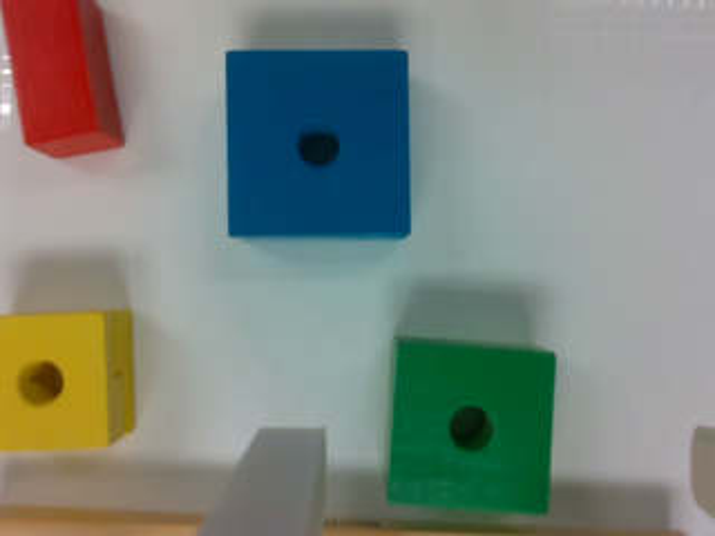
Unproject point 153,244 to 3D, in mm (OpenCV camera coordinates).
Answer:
(-85, -9, 284)

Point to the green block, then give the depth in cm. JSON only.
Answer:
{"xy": [472, 425], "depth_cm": 27.5}

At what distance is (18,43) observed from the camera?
0.845 ft

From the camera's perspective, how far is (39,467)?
0.922ft

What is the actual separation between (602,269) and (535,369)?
0.060 m

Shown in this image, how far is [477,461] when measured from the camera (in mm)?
254

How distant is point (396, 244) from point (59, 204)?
14.0 centimetres

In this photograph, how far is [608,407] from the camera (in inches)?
11.22

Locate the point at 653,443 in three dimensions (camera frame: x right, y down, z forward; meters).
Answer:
(0.121, 0.073, 0.285)

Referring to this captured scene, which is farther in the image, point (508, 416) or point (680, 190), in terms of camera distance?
point (680, 190)

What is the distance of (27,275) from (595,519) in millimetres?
253

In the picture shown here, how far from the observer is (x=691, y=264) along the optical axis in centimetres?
28.6

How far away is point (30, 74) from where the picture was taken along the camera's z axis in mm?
258

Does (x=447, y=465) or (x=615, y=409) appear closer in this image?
(x=447, y=465)

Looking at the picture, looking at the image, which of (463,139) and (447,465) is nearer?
(447,465)

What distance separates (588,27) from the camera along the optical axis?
288 mm

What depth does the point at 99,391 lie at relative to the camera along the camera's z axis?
9.98 inches

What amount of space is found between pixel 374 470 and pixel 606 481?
9.6cm
